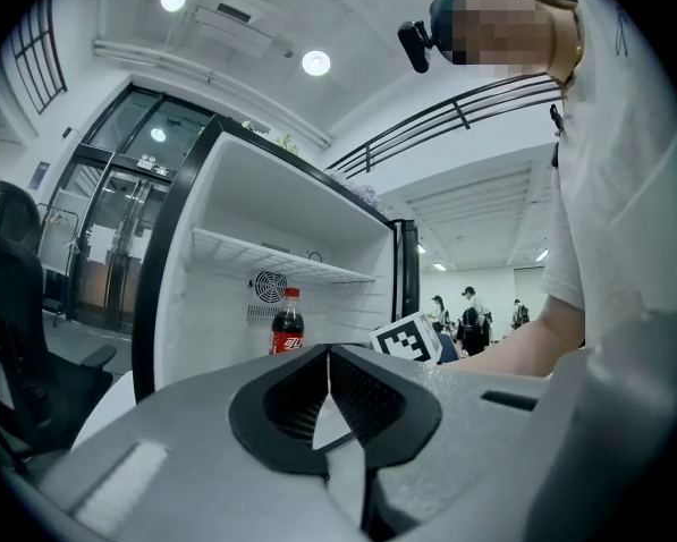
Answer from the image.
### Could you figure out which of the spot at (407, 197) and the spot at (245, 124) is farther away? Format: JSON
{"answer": "spot at (407, 197)"}

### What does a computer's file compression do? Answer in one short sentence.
It reduces the amount of storage space that a file takes up.

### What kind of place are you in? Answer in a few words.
A large, white-walled indoor room

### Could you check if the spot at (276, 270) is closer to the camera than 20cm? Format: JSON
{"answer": false}

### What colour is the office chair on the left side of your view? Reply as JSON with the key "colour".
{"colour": "black"}

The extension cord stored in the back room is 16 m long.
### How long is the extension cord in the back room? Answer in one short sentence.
The extension cord in the back room is 16 m long.

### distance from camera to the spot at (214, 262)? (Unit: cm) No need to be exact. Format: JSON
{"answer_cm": 30}

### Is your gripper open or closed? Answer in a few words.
Closed, or nearly so

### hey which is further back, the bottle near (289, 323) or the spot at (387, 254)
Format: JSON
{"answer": "spot at (387, 254)"}

